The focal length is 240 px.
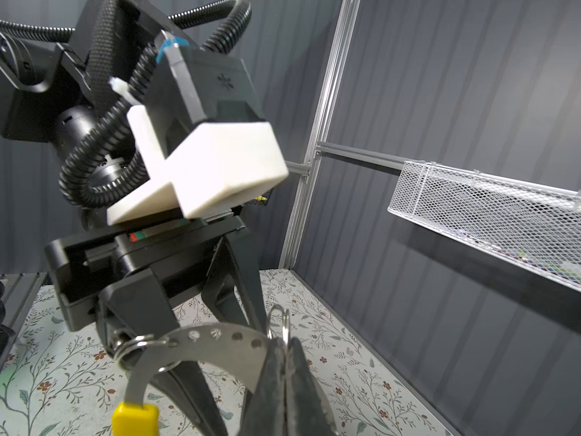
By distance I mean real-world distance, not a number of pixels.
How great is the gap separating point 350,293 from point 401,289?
0.171 m

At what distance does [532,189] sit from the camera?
15.83 inches

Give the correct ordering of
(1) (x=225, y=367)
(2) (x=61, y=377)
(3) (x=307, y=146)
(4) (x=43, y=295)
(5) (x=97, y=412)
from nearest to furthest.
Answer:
1. (1) (x=225, y=367)
2. (5) (x=97, y=412)
3. (2) (x=61, y=377)
4. (4) (x=43, y=295)
5. (3) (x=307, y=146)

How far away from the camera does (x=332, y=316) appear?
2.468 feet

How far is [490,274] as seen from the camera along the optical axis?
19.30 inches

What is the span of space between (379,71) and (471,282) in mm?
581

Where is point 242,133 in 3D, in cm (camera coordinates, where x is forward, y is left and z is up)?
(7.7, 1.5, 2.5)

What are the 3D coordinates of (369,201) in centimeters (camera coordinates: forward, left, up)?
(73.1, -23.3, 4.8)

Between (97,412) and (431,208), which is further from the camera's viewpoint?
(431,208)

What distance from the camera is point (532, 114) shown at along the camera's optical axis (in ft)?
1.460

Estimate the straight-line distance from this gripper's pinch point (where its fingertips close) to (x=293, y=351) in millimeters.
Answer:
14

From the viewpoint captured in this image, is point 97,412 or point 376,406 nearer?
point 97,412

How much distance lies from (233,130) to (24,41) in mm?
192

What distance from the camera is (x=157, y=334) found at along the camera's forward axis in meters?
0.108

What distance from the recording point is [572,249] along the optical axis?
35.5 centimetres

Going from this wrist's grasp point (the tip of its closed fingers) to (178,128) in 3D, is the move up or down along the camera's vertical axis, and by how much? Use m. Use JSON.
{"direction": "up", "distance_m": 0.074}

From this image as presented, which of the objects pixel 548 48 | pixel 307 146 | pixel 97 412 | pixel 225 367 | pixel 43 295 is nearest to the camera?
pixel 225 367

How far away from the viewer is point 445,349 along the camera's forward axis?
1.805ft

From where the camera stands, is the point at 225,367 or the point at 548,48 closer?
the point at 225,367

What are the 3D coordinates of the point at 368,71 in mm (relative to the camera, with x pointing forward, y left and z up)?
(753, -242, 427)

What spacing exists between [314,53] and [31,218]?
902 millimetres

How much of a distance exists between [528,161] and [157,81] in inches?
23.81

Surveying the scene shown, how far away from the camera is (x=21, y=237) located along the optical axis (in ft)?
1.869

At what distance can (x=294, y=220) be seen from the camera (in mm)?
964

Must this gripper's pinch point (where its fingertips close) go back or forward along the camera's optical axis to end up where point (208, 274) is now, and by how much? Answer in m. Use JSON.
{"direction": "forward", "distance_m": 0.074}

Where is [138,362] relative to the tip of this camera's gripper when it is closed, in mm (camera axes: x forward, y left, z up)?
(22, 70, -16)

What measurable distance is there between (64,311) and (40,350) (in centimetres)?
48.6
